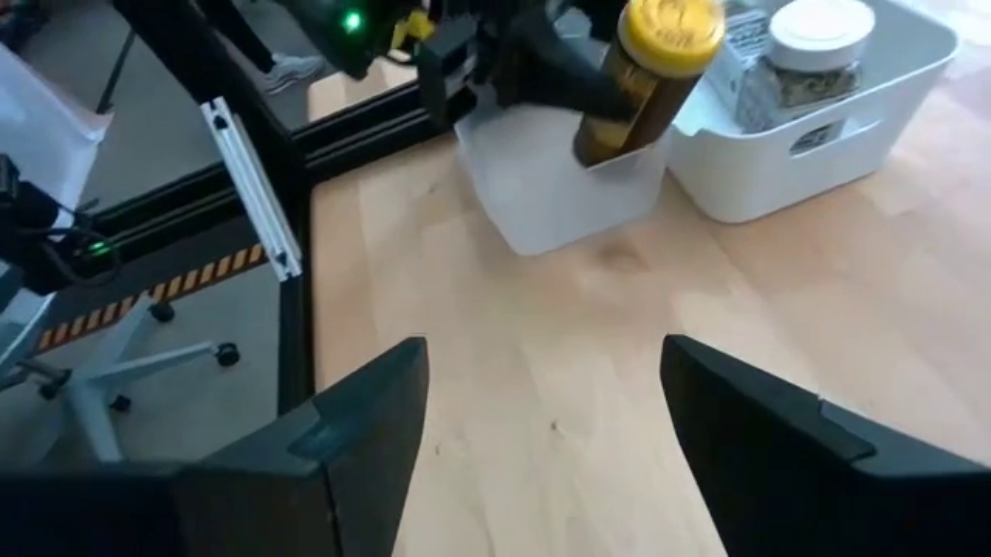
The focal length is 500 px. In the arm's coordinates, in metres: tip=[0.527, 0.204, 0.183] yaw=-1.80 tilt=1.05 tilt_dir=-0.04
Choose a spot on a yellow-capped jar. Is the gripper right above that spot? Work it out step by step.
Yellow-capped jar: pixel (672, 30)
Going straight down, the gripper lands at: (628, 534)
Offset right in the picture ≈ 0.059 m
Offset up in the picture ≈ 0.145 m
Picture right, in the arm's axes = (cos(yaw), sin(yaw)) = (cos(-1.80), sin(-1.80)) = (-0.227, -0.974)
Picture up, in the arm's axes = (-sin(yaw), cos(yaw)) = (0.974, -0.227)
Move = offset right * picture right + offset up * picture up = 0.059 * (-0.227, -0.974) + 0.145 * (0.974, -0.227) = (0.128, -0.090) m
Target = tip + move = (0.527, 0.204) + (0.128, -0.090) = (0.655, 0.114) m
Length of the move = sqrt(0.128^2 + (-0.090)^2) = 0.156 m
Lined up (within 0.02 m)? 0.156 >= 0.02, so no
